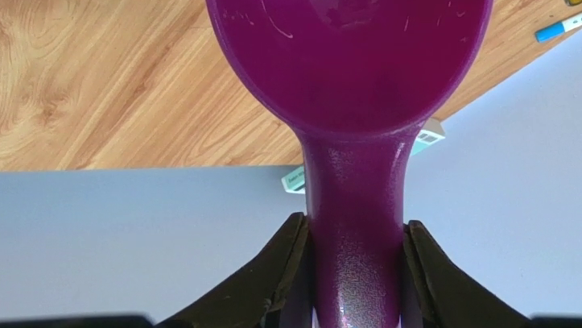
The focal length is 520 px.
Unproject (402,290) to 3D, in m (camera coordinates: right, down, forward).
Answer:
(0.024, 0.027, 0.111)

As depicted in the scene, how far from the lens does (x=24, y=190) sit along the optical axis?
55.6 centimetres

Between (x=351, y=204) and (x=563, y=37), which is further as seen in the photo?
(x=563, y=37)

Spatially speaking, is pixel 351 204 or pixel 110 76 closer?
pixel 351 204

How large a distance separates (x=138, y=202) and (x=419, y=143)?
37.1 cm

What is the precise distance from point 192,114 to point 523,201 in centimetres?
44.3

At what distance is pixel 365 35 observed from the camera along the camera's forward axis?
0.102 m

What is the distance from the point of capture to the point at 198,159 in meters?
0.594

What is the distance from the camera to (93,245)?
1.888 feet

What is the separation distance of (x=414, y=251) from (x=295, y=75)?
43 millimetres

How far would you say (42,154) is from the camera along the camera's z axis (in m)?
0.482

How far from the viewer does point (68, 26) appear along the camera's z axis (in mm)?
343

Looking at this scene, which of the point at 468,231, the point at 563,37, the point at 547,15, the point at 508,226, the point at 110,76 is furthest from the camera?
the point at 468,231

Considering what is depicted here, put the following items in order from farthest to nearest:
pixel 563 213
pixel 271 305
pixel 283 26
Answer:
pixel 563 213 → pixel 283 26 → pixel 271 305

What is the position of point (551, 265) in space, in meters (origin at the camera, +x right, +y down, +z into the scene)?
(0.338, 0.132, 0.636)

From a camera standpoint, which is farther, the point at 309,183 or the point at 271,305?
the point at 309,183

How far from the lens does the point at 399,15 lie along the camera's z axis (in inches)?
3.98

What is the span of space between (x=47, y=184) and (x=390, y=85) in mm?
539

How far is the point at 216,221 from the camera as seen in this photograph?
2.211ft

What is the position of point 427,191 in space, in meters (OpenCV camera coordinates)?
(0.209, 0.042, 0.774)

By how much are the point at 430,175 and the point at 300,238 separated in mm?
687

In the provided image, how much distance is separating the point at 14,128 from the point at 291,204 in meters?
0.396

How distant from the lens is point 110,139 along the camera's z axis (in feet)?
1.631
